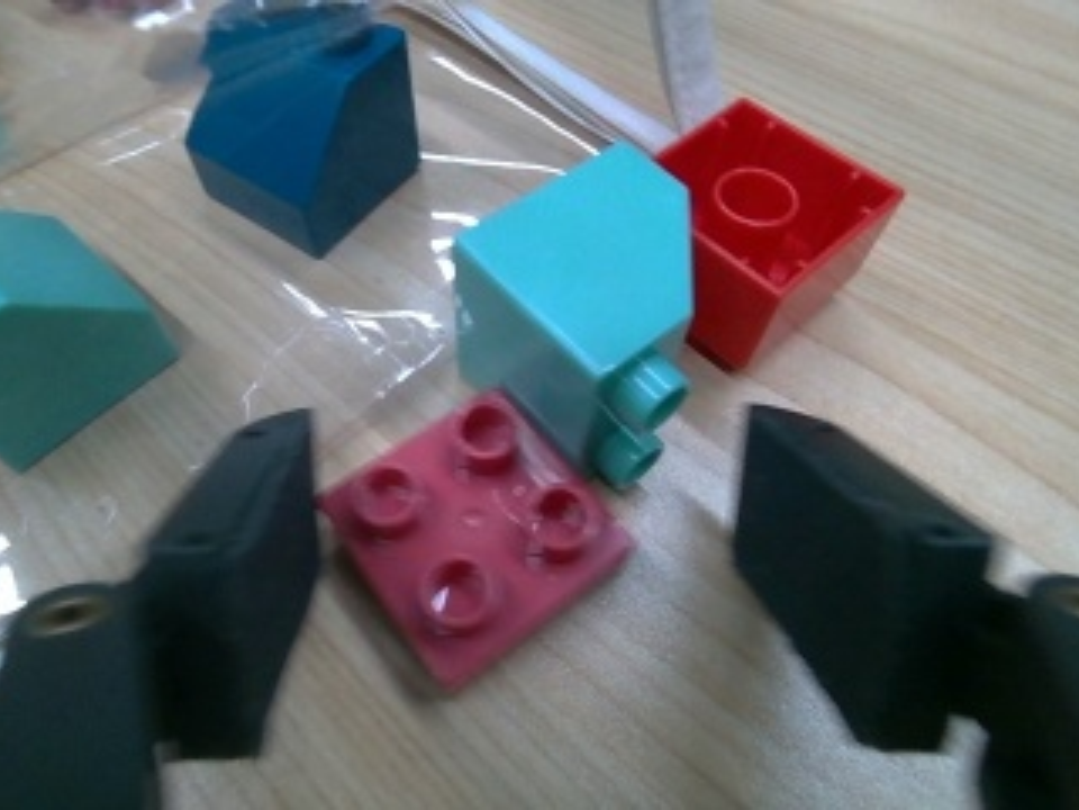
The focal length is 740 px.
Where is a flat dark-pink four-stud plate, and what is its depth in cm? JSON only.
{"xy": [477, 548], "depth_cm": 9.6}
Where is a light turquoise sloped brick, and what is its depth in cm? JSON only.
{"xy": [578, 305], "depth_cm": 9.0}
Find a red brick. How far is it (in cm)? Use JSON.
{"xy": [780, 231], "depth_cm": 10.9}
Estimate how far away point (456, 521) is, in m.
0.10
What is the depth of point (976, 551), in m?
0.06
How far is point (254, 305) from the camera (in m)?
0.13
